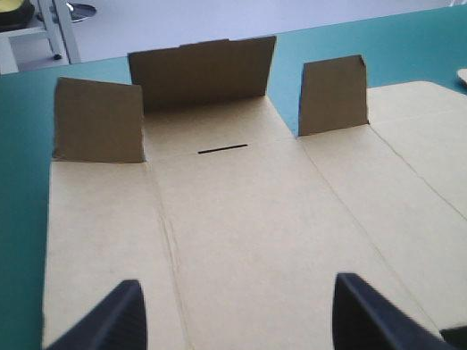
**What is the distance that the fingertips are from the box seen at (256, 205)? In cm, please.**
Something like 31.6 cm.

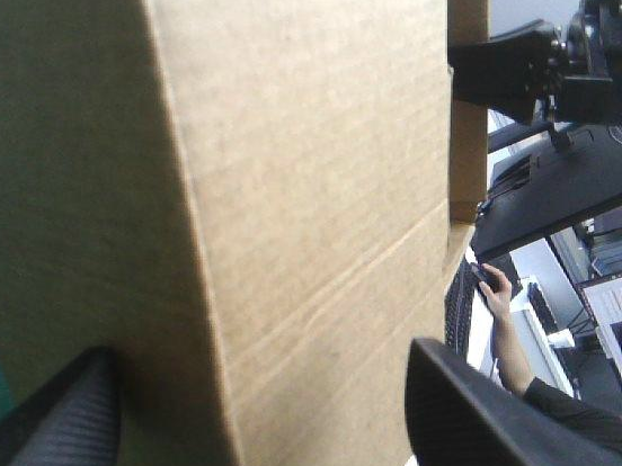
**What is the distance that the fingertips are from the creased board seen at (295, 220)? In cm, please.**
Something like 3.6 cm.

